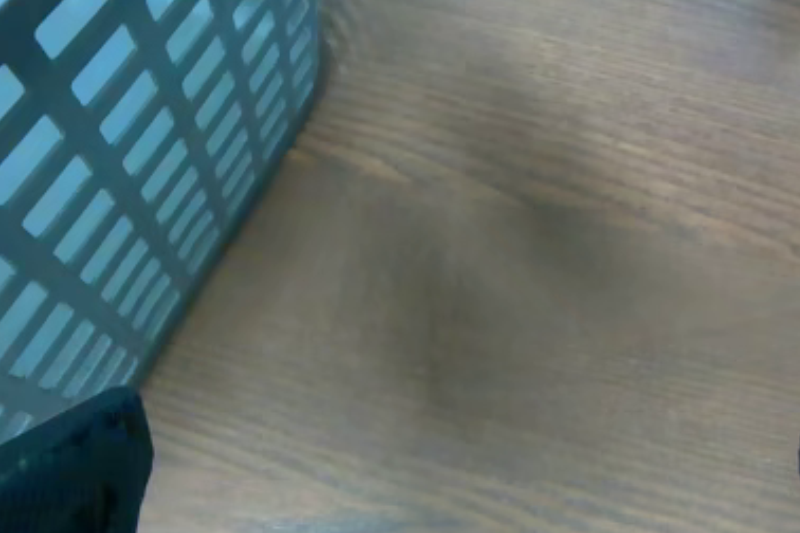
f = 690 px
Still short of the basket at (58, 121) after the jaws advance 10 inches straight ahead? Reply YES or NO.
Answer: NO
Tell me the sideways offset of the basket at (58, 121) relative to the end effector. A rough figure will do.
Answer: left 12 centimeters
